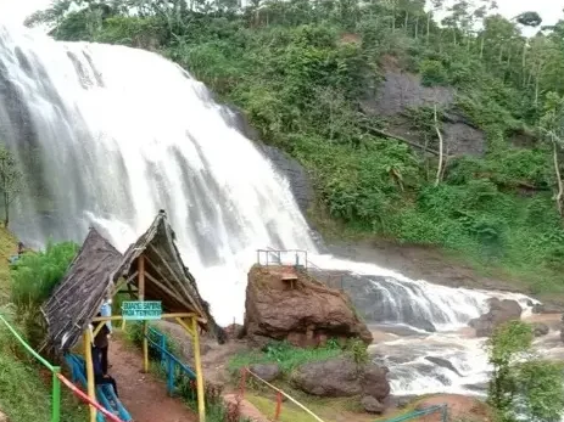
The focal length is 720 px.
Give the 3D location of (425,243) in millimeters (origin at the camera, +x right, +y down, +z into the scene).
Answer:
(6188, 1417, 31112)

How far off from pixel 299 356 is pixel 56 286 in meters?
8.08

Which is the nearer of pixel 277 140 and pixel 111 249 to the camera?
pixel 111 249

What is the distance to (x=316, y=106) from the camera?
36.8 m

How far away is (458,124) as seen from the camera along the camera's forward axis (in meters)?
38.6

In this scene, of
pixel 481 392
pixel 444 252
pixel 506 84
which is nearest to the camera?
pixel 481 392

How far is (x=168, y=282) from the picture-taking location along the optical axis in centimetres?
997

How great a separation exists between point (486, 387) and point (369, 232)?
1480 cm

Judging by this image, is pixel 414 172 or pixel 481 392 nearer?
pixel 481 392

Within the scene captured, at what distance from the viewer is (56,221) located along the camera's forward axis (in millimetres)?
23368

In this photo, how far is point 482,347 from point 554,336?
4.97 m

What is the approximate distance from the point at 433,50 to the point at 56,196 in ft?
91.6

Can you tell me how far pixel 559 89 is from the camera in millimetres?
43528

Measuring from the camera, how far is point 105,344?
32.5 ft

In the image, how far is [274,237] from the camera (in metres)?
28.4

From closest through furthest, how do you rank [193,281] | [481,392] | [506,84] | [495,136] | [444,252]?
[193,281], [481,392], [444,252], [495,136], [506,84]

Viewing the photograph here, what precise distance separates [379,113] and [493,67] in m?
13.0

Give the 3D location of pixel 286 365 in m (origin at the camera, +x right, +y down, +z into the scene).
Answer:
(0.11, 3.66, 16.96)

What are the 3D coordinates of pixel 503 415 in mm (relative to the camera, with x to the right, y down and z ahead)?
(4060, 3752, 13293)

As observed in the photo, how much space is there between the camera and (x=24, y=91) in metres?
26.4

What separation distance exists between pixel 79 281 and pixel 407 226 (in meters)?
23.5

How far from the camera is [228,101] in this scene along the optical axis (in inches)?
1393
